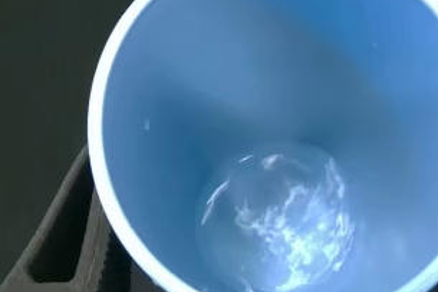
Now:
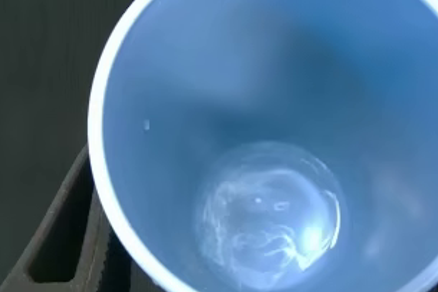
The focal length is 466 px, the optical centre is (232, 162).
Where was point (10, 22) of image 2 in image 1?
[78, 79]
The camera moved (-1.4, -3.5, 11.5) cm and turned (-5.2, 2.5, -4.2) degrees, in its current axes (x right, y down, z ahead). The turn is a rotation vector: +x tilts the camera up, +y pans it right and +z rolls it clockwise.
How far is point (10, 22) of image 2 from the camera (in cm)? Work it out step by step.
Match in image 1: (78, 79)
Lens distortion: small
Corrected for the turn = (78, 79) rotated by (5.2, -2.5, 4.2) degrees = (60, 21)
Disparity in x = 60 - 10 = 50 px
Pixels from centre = 60 - 232 = -172 px
Depth = (focal length * move right - pixels from centre * move ahead) / disparity = (466 * (-1.4) - (-172) * 11.5) / 50 = (-652.4 - (-1978)) / 50 = 1325.6 / 50 = 26.5 cm
